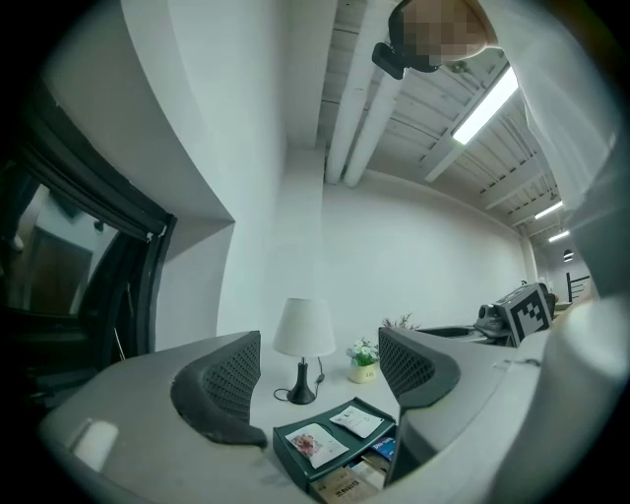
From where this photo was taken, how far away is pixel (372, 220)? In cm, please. 145.7
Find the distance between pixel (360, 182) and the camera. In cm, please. 158.3
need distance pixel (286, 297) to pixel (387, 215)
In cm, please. 131.3
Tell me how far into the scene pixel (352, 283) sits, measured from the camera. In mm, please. 1259
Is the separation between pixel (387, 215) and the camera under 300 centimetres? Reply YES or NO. YES
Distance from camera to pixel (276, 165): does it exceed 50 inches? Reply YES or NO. NO
